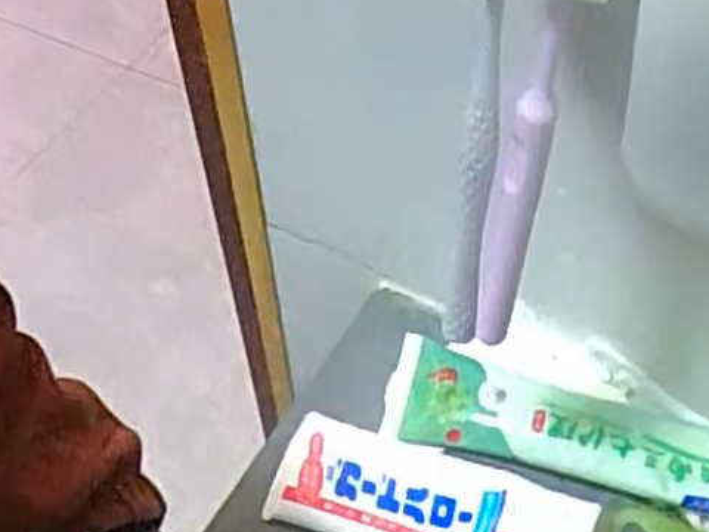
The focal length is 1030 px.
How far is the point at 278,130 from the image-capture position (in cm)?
54.8

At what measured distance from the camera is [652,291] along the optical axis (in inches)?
19.02

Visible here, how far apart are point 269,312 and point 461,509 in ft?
0.670

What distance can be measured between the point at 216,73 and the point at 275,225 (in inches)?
4.25

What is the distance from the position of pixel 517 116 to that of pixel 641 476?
247mm

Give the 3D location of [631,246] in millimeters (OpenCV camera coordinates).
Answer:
(122, -9, 465)

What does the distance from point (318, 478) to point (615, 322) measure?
0.529 ft

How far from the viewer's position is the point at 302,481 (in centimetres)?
50.6

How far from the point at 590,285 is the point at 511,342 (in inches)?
2.55

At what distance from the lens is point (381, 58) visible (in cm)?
48.2

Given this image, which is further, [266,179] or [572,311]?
[266,179]

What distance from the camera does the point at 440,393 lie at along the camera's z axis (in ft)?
1.687

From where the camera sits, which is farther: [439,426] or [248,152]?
[248,152]

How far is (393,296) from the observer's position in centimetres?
58.0

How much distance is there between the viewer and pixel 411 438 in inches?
20.31

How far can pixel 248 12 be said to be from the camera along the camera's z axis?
487mm

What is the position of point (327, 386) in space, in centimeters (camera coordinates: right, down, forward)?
(-1.6, 6.9, 60.3)

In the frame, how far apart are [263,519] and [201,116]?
0.215 m

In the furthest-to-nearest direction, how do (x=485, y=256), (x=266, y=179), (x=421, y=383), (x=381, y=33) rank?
(x=266, y=179) > (x=421, y=383) > (x=381, y=33) > (x=485, y=256)

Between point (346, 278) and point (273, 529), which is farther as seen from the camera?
point (346, 278)

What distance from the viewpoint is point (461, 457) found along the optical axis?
1.663 ft

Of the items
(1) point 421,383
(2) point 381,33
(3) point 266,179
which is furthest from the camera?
(3) point 266,179

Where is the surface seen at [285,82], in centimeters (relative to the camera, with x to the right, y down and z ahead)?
(-3.5, -9.4, 51.8)
